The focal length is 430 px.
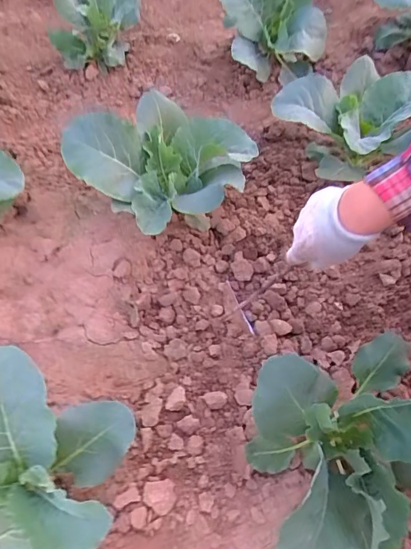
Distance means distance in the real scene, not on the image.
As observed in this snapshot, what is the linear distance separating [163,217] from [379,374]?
41.1cm

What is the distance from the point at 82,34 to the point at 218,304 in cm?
72.8

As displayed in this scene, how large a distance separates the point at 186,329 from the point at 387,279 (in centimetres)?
36.3

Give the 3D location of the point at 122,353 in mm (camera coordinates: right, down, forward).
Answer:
(-138, 132, 721)

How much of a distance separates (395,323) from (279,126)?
20.73 inches

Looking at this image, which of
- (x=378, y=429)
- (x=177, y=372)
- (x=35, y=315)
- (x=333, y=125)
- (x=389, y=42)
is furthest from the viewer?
(x=389, y=42)

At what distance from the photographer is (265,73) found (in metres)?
1.038

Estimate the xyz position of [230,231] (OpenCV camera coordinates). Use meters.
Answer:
(0.048, -0.082, 0.822)

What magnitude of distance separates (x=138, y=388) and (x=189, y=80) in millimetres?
813

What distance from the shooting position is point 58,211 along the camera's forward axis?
86.3cm

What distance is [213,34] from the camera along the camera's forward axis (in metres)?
1.261

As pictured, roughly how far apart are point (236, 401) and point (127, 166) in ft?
1.461

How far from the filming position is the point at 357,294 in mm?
754

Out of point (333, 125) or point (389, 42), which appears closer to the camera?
point (333, 125)

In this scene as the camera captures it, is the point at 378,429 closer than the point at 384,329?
Yes

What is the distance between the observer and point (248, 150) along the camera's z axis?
75.9 centimetres

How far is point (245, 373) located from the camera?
0.686m

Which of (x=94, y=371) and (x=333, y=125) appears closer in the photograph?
(x=94, y=371)

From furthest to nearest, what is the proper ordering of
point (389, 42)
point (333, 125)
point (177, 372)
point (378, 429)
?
point (389, 42)
point (333, 125)
point (177, 372)
point (378, 429)

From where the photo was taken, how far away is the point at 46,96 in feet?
3.487

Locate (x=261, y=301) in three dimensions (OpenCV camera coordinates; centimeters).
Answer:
(9.9, 4.7, 74.9)

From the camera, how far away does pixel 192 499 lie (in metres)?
0.589

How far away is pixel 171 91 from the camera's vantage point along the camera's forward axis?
3.517 ft
